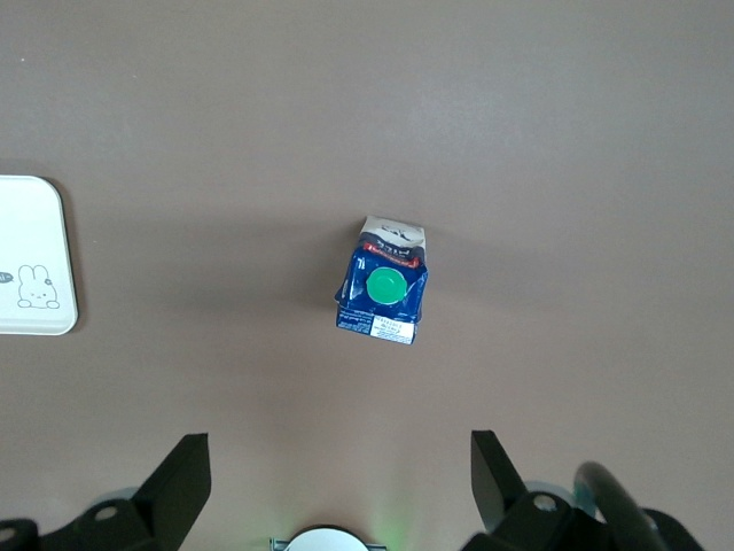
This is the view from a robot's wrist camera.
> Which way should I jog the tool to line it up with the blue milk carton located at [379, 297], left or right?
right
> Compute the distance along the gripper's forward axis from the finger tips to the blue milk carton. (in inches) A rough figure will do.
9
